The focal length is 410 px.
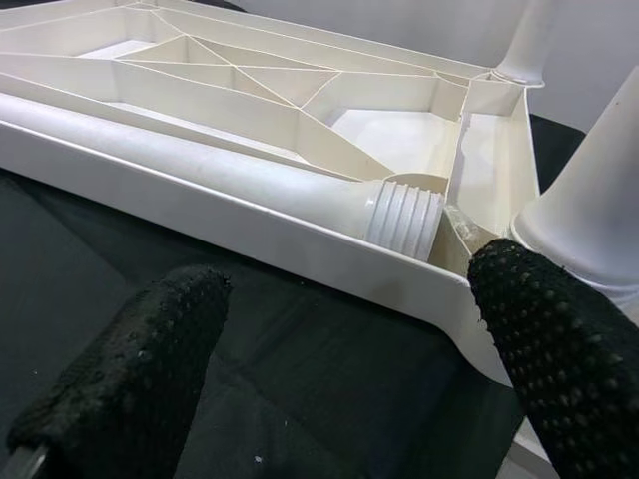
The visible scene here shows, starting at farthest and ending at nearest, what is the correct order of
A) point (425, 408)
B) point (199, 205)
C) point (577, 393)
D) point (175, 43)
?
point (175, 43)
point (199, 205)
point (425, 408)
point (577, 393)

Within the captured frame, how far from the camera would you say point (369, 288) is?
185 mm

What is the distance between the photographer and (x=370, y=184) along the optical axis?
0.197m

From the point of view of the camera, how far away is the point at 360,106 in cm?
37.8

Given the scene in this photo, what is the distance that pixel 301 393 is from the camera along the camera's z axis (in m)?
0.156

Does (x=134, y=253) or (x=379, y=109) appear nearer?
(x=134, y=253)

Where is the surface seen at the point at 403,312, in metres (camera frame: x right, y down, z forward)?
(0.037, 0.033, 0.186)

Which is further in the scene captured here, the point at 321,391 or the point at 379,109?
the point at 379,109

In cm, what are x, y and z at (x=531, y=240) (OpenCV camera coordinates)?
(7.9, 0.0, 15.5)

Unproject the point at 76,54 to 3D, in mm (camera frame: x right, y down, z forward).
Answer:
(-230, -173, 380)

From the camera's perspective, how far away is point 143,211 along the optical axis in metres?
0.211

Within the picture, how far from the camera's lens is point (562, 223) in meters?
0.147

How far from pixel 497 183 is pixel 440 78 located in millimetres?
145

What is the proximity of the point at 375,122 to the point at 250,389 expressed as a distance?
0.276 metres

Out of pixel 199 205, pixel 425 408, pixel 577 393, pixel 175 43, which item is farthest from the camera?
pixel 175 43

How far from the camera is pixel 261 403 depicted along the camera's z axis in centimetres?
15.2

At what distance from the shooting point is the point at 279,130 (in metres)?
0.280

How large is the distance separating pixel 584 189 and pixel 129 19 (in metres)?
0.459

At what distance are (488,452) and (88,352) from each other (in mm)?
141

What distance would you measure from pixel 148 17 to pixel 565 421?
0.496 meters

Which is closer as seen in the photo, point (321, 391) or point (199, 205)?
point (321, 391)

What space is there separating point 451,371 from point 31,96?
27.9 cm

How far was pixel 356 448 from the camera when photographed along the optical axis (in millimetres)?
143
